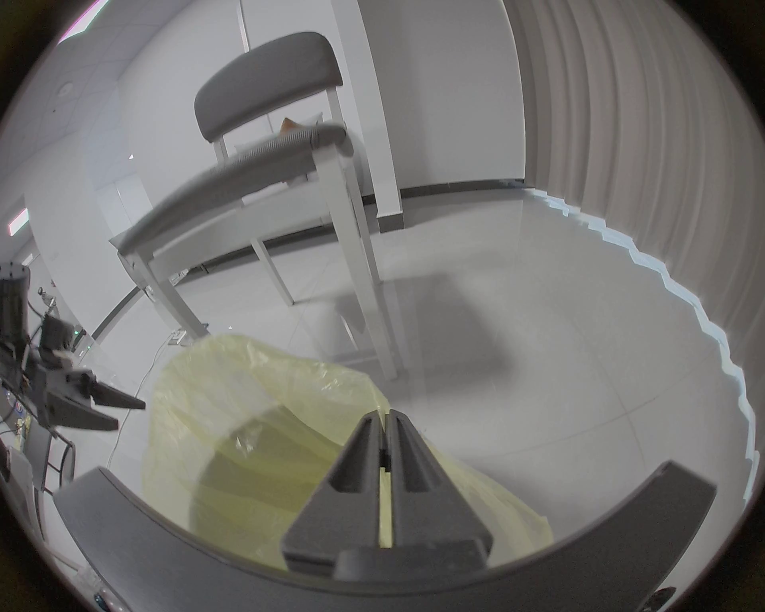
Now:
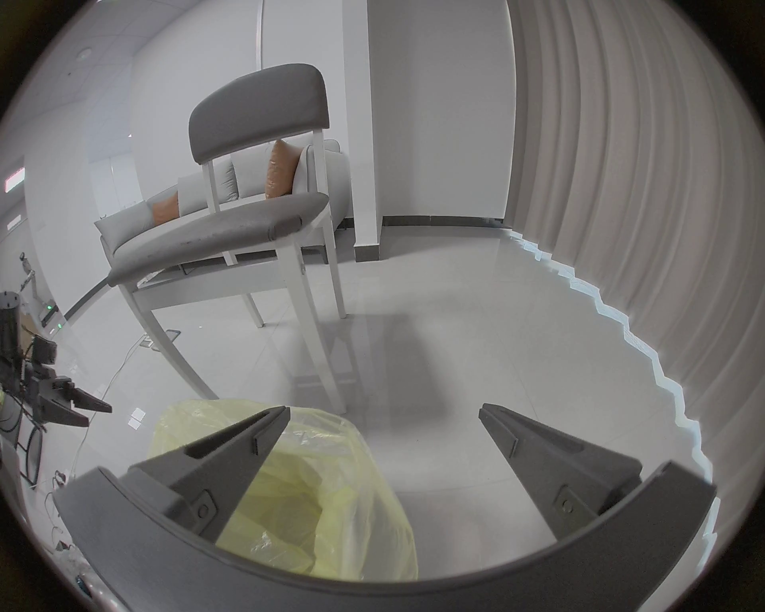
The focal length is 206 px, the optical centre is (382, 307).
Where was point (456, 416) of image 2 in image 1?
[519, 369]
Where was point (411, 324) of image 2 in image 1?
[452, 282]
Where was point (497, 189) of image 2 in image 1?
[513, 148]
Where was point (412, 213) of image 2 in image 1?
[429, 183]
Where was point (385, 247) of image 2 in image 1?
[408, 216]
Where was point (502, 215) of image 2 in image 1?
[522, 175]
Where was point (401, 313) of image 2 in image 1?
[438, 274]
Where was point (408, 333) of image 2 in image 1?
[450, 292]
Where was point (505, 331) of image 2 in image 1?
[550, 282]
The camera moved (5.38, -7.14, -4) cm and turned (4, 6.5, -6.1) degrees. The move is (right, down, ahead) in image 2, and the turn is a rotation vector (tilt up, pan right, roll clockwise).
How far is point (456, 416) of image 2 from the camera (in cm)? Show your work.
In image 1: (519, 369)
Lens distortion: too large to triangulate
Depth ≈ 44.1 cm
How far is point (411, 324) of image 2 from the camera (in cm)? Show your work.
In image 1: (452, 282)
Lens distortion: small
Corrected for the turn = (452, 282) rotated by (-4, -6.5, 6.1) degrees = (428, 303)
Parallax in y = 303 − 324 = -21 px
Pixels from centre = 303 − 307 = -4 px
Depth = (focal length × move down − pixels from centre × move ahead) / parallax = (206 × (-7.14) − (-4) × (-4)) / (-21) = (-1470.84 − 16) / (-21) = -1486.84 / (-21) = 70.8 cm
